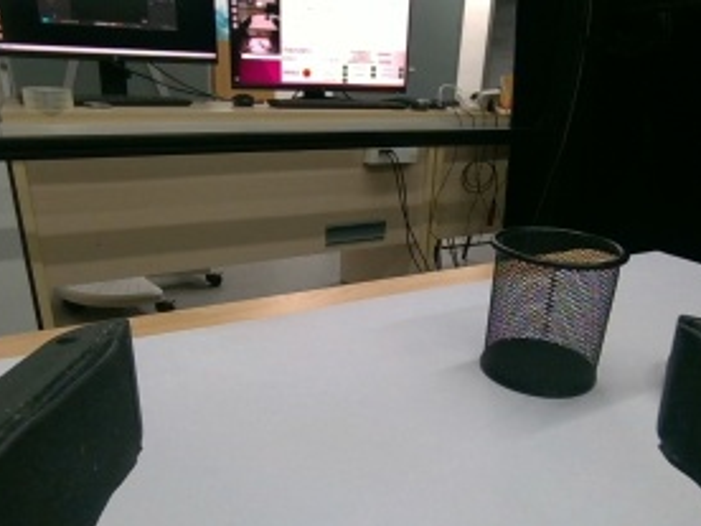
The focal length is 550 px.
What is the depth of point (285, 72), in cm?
176.6
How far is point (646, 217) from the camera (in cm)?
157.0
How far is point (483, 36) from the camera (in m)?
5.336
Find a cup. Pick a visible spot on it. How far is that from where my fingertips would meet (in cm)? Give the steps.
Where the fingertips would meet: pixel (389, 336), depth: about 11.2 cm
Cup: pixel (554, 311), depth: about 35.1 cm
Forward = object depth - fingertip depth = 35.1 - 11.2 = 23.9 cm
Right of the fingertips: about 12.9 cm
Down from the fingertips: about -0.2 cm
Distance = sqrt(forward^2 + right^2 + down^2) = sqrt(23.9^2 + 12.9^2 + (-0.2)^2) = 27.2 cm
